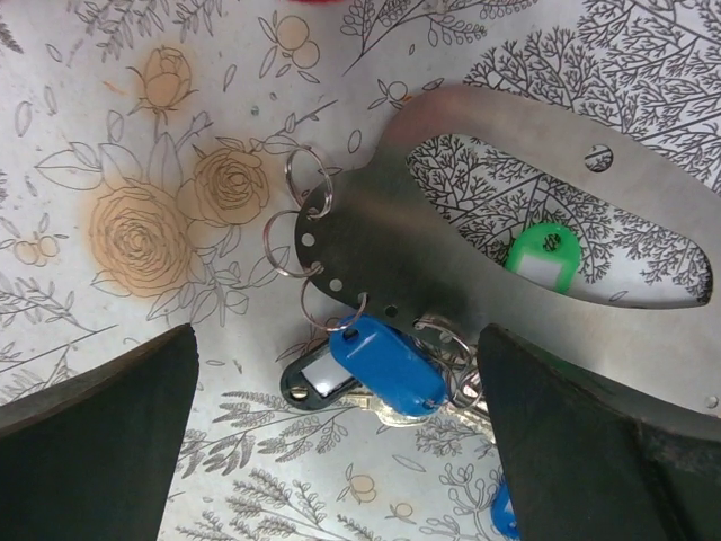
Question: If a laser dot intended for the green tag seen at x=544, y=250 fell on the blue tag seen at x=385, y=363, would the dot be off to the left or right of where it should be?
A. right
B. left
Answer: B

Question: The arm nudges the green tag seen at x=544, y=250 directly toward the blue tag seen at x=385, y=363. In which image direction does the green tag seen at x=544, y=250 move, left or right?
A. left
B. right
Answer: A

